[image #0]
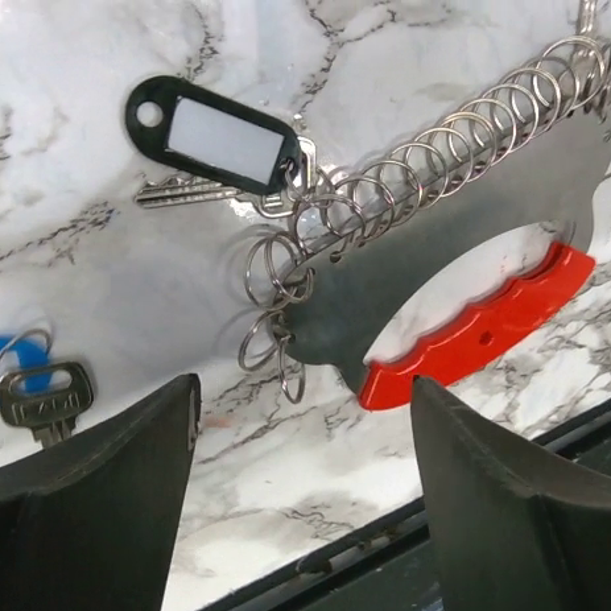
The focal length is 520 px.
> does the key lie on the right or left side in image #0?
Left.
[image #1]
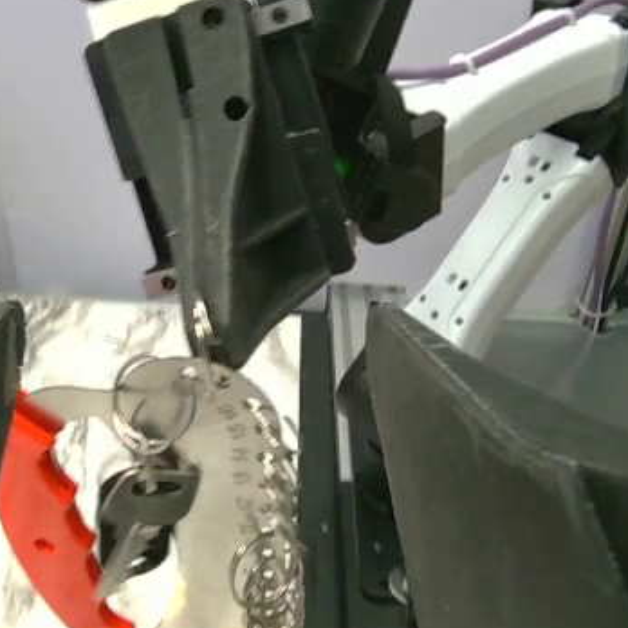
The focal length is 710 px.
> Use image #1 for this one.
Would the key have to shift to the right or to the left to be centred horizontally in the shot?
Right.
